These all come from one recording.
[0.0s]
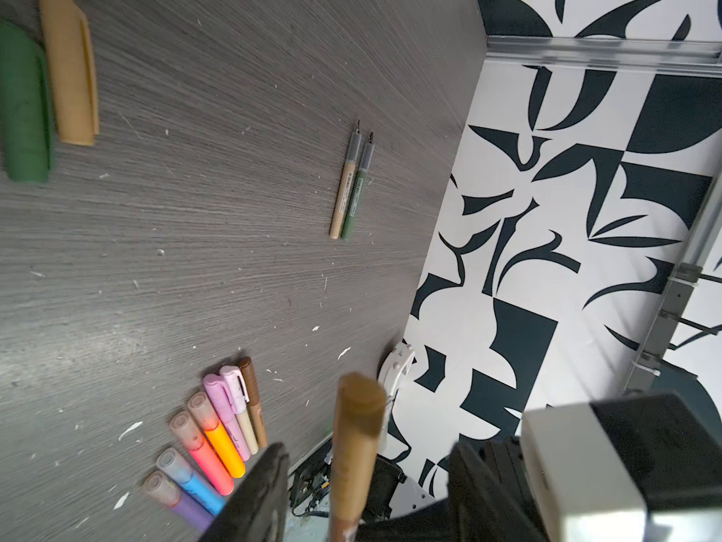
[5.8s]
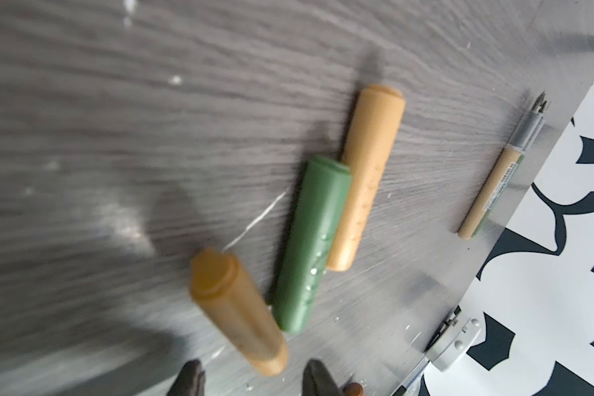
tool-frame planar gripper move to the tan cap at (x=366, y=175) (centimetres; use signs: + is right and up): 3.4, 4.8
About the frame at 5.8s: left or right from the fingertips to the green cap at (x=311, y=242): right
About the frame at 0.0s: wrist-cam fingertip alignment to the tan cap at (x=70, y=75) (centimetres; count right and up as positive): -13.1, 9.8
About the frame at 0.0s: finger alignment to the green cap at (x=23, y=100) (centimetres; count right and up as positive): -14.2, 8.9
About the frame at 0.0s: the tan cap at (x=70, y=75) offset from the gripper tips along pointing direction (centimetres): 10.8
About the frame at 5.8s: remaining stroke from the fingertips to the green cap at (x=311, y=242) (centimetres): 1.6
